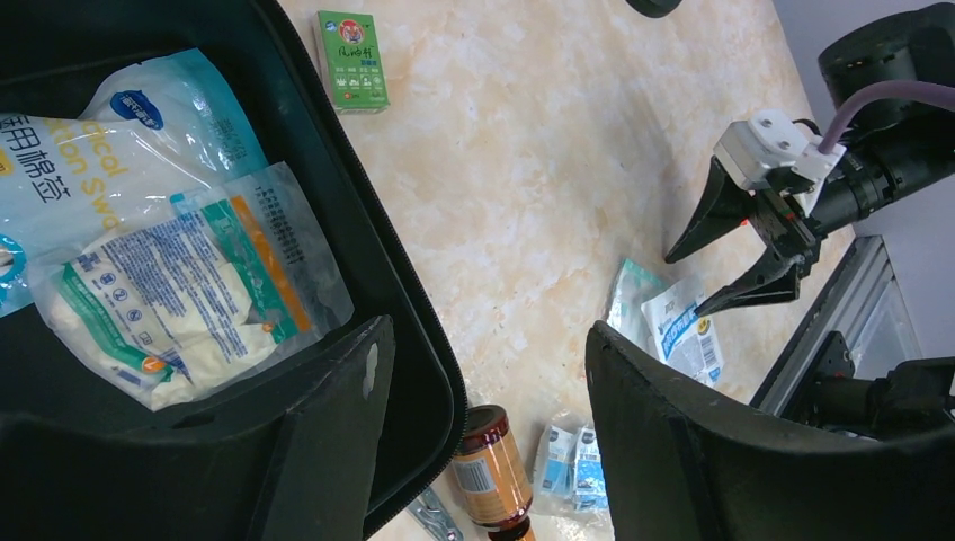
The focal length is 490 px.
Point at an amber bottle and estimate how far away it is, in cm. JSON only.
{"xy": [492, 468], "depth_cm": 30.0}
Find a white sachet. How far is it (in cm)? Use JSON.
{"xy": [679, 338], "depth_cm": 44.2}
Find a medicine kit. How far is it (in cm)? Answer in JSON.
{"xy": [394, 259], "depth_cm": 23.0}
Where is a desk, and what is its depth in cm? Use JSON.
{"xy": [541, 169], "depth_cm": 39.0}
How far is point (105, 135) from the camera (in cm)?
21.3
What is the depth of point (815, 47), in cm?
62.9
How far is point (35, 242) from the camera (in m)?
0.207
